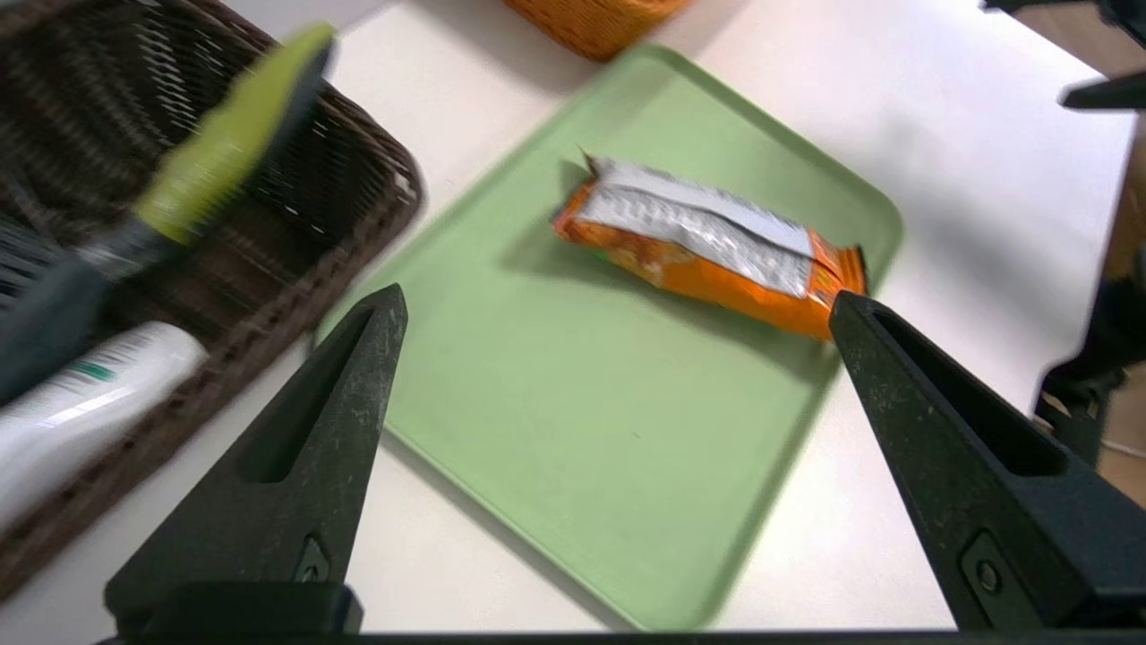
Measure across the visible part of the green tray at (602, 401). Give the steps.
Actual size ≈ 26.9 cm
Edge pixels: (476, 186), (799, 443)
Size in pixels = sqrt((799 - 476)^2 + (443 - 186)^2) = 413 px
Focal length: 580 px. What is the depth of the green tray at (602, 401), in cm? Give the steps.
Distance from the camera = focal length * actual size / size in pixels = 580 * 26.9 / 413 = 37.8 cm
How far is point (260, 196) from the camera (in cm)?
34.2
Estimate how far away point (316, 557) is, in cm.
7.7
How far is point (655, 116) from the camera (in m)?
0.461
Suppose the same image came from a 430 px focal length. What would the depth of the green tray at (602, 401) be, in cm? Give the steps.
Distance from the camera = focal length * actual size / size in pixels = 430 * 26.9 / 413 = 28.0 cm
